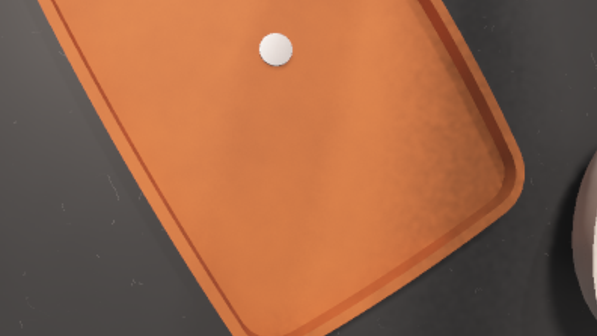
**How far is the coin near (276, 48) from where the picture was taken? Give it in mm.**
273

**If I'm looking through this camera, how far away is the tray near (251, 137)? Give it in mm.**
275

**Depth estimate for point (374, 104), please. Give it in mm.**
286

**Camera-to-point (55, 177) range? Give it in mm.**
259

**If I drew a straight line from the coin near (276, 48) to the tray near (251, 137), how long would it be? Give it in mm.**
54

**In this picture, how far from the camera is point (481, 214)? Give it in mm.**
291

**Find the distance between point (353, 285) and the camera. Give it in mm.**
288

